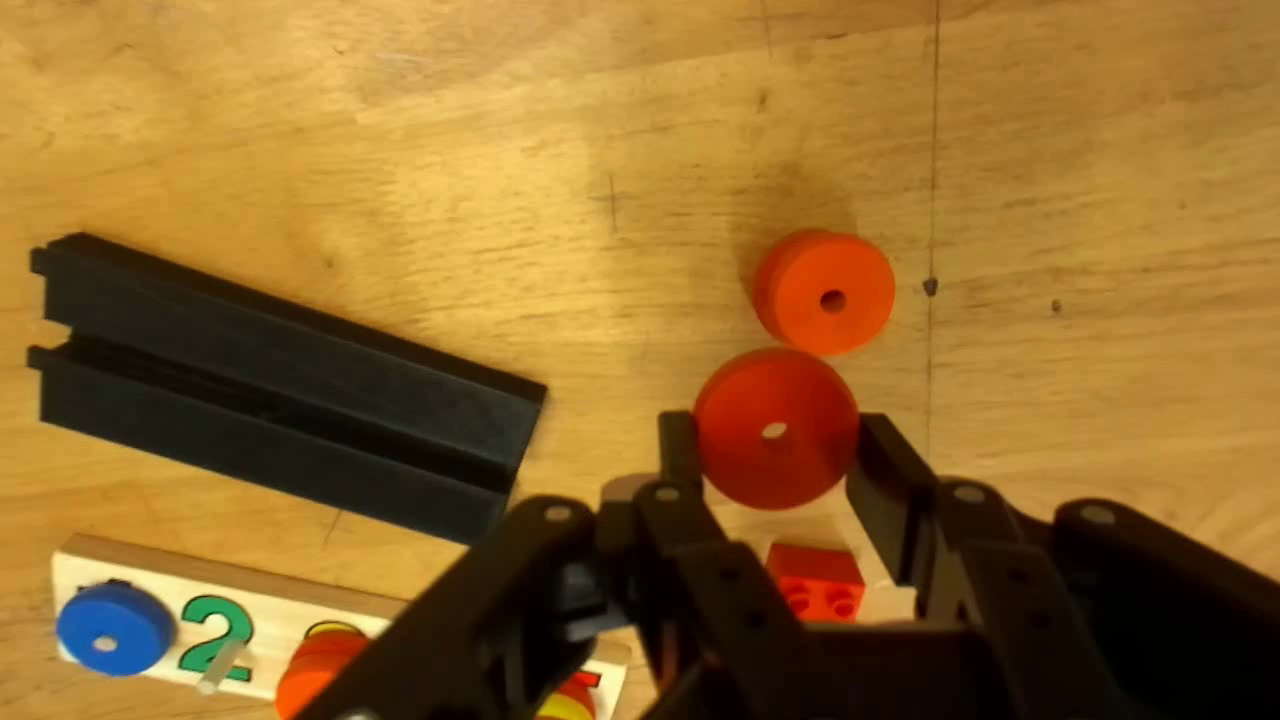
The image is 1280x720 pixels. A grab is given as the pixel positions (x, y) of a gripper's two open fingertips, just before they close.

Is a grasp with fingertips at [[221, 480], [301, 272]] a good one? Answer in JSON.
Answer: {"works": true}

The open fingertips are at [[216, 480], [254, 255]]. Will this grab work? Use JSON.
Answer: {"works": true}

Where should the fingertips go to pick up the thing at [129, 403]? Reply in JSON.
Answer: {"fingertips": [[270, 493], [312, 279]]}

